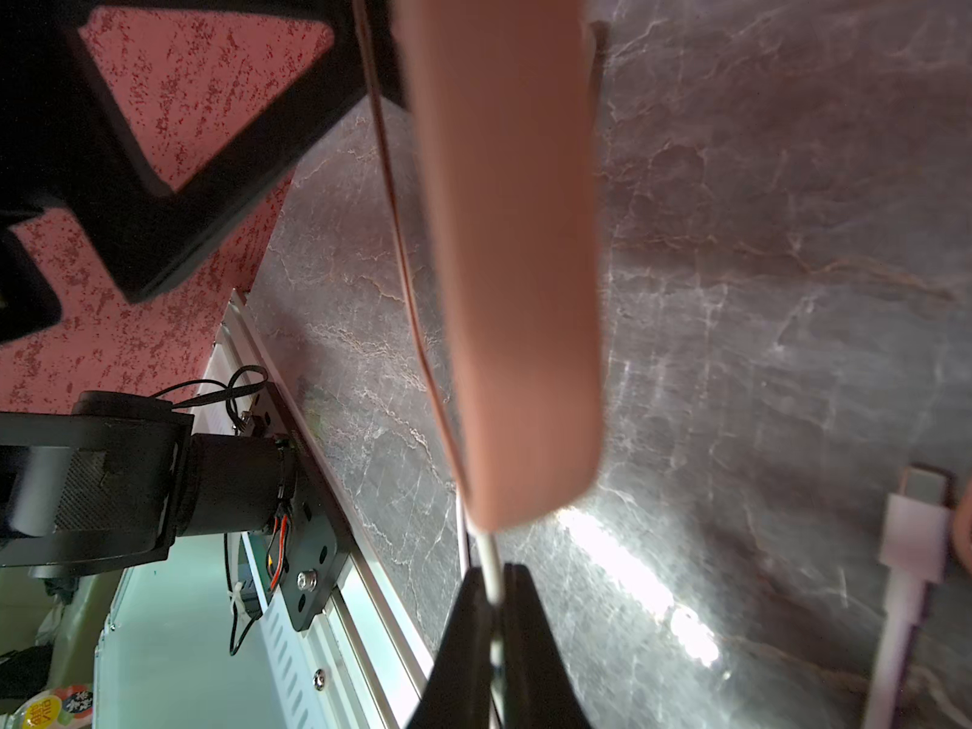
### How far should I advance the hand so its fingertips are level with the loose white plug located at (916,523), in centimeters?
The loose white plug located at (916,523) is 0.9 cm ahead.

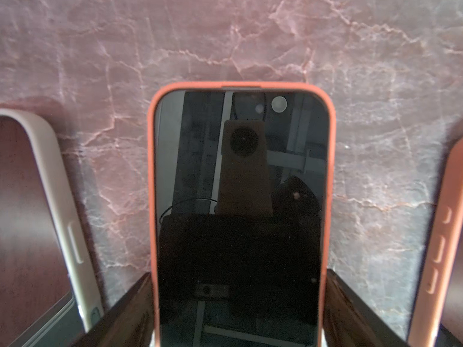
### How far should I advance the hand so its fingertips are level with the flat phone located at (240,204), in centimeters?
The flat phone located at (240,204) is 0.6 cm ahead.

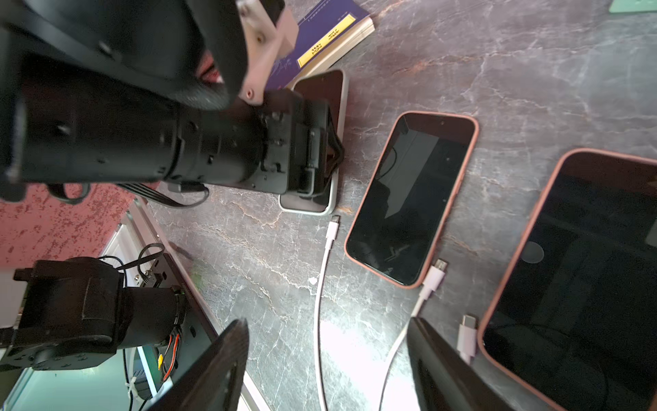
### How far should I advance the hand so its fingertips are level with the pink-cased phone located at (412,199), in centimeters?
The pink-cased phone located at (412,199) is 12.3 cm ahead.

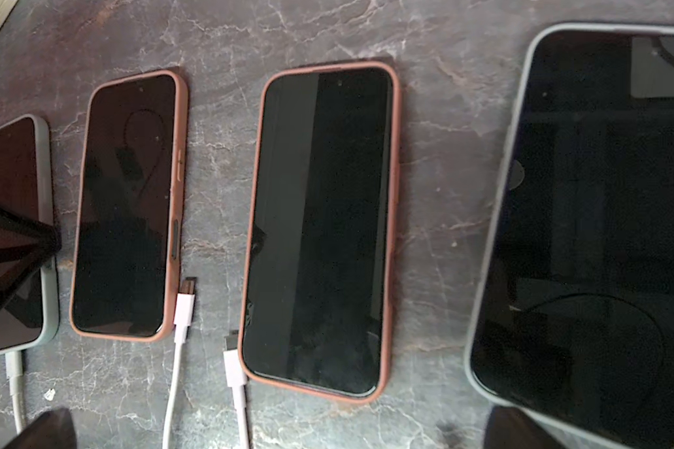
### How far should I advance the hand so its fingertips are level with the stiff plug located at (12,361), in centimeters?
The stiff plug located at (12,361) is 14.6 cm ahead.

